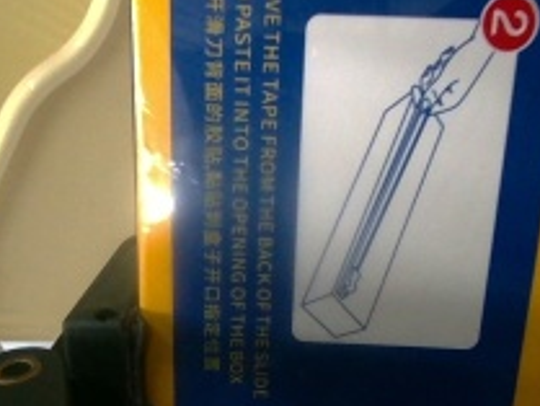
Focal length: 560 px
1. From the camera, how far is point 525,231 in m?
around 0.07 m
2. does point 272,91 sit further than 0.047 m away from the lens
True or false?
true
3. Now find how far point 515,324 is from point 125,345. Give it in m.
around 0.05 m
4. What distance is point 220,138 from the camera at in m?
around 0.07 m
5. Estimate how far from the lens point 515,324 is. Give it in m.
around 0.07 m
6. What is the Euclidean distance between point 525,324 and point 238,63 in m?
around 0.05 m
